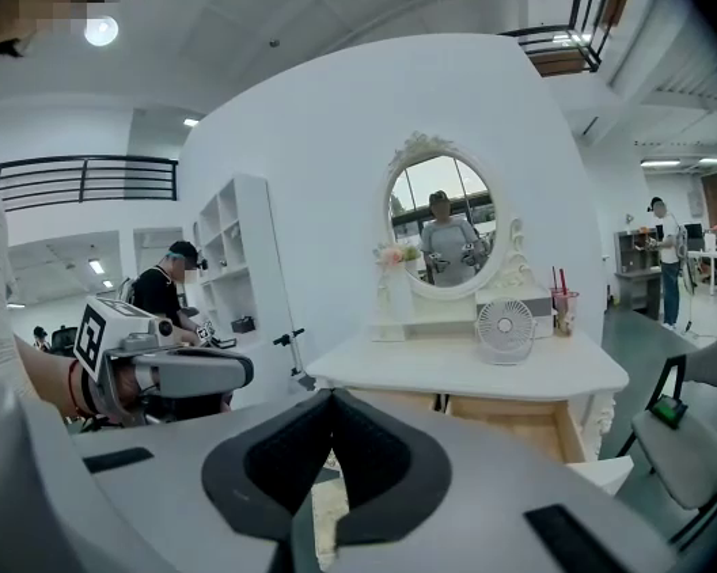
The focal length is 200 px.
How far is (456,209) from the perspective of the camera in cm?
80.6

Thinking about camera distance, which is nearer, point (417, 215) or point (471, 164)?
point (471, 164)

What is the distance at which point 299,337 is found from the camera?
4.339 feet

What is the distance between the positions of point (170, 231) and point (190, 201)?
764 millimetres

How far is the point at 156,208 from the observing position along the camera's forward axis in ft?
6.77

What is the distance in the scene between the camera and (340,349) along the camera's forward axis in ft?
2.91

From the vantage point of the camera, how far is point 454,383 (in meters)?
0.49

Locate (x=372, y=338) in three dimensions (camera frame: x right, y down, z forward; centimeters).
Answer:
(6.6, 23.4, 90.4)

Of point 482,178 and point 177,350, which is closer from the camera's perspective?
point 177,350

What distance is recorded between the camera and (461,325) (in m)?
0.77

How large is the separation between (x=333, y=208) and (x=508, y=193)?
812 millimetres

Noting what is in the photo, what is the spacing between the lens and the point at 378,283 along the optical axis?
39.42 inches

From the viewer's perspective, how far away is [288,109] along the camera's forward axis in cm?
110.1

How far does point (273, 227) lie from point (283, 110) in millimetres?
866

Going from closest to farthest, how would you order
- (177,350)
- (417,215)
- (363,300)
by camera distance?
(177,350) < (417,215) < (363,300)

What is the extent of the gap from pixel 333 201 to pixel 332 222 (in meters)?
0.11

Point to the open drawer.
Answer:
[532, 416]

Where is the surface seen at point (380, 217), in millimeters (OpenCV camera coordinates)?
(106, -314, 920)
